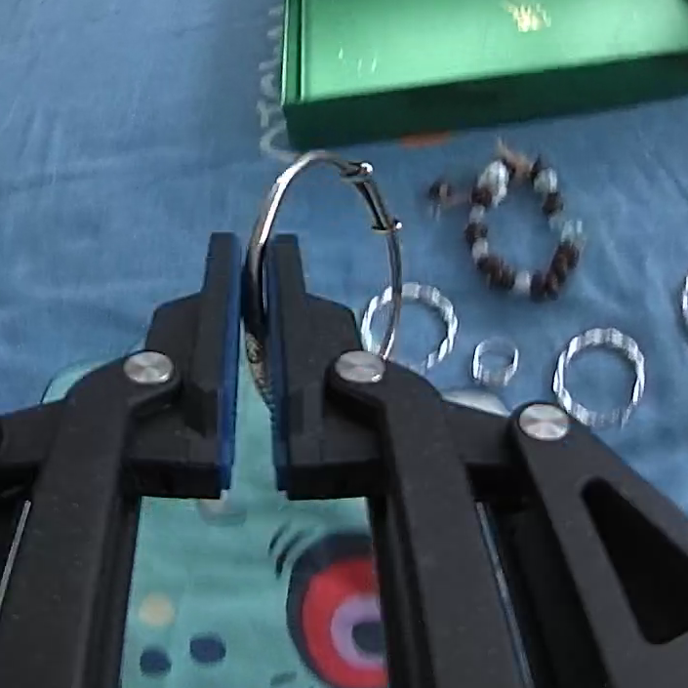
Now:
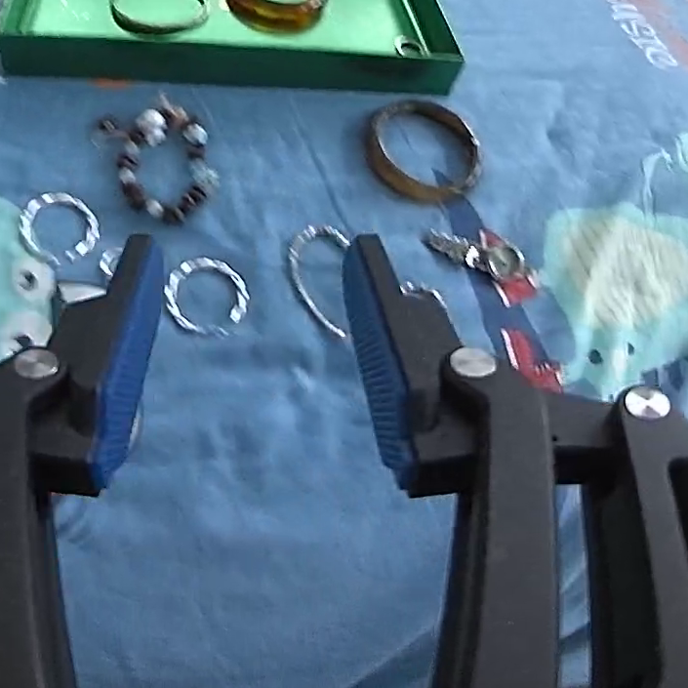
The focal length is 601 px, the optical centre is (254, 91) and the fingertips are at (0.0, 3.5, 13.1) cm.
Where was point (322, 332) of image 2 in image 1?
out of view
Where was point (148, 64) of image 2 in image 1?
[461, 110]
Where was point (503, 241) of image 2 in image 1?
out of view
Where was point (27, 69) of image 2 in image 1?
[319, 141]
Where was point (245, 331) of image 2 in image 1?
[648, 409]
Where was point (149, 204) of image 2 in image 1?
[517, 278]
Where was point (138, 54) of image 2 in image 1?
[445, 99]
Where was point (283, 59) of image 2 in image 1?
[605, 74]
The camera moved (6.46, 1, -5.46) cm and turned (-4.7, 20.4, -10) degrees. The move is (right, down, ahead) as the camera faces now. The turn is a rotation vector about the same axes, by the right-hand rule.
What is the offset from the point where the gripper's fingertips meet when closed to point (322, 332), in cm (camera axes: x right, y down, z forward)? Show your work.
In image 1: out of view, so can't triangulate
Depth: about 27.8 cm
Right of the camera: about 3.3 cm
Down from the camera: about 11.9 cm
Offset = (right, down, depth) - fingertips = (3.3, 11.9, 27.8) - (0.0, 3.5, 13.1) = (3.3, 8.4, 14.7) cm
Would closing now pinch that exact spot? no
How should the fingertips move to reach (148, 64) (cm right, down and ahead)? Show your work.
In image 1: (461, 110)
Lens distortion: too large to triangulate
Depth: about 36.0 cm
Right of the camera = (x - centre x) * depth / focal length = (148 - 254) * 36.0 / 601 = -6.3 cm
Down from the camera = (y - centre y) * depth / focal length = (64 - 91) * 36.0 / 601 = -1.6 cm
Offset = (right, down, depth) - fingertips = (-6.3, -1.6, 36.0) - (0.0, 3.5, 13.1) = (-6.3, -5.1, 22.9) cm
Would closing now pinch that exact spot? no
